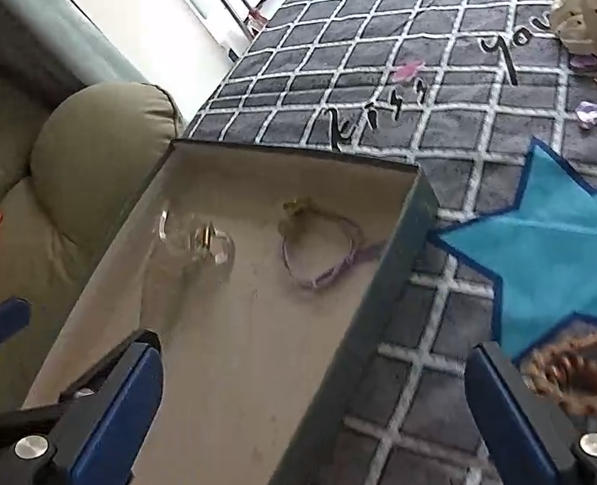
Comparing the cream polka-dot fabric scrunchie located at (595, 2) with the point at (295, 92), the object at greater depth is the point at (295, 92).
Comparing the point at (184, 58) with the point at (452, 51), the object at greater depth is the point at (184, 58).
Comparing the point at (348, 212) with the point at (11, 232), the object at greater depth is the point at (11, 232).
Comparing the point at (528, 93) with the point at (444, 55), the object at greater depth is the point at (444, 55).
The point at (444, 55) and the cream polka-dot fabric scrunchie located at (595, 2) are 12 centimeters apart.
